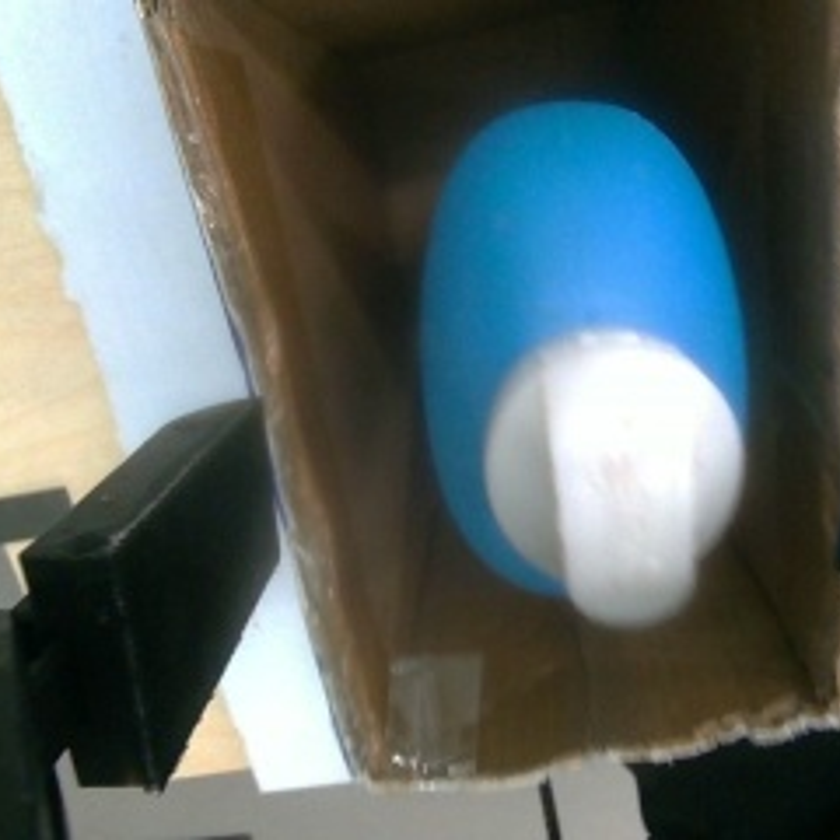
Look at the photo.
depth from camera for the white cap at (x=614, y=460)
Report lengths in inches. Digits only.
3.4
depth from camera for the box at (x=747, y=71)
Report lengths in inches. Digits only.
5.6
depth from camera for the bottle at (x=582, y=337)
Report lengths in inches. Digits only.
3.8
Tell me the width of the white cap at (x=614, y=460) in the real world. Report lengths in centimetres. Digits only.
3.1
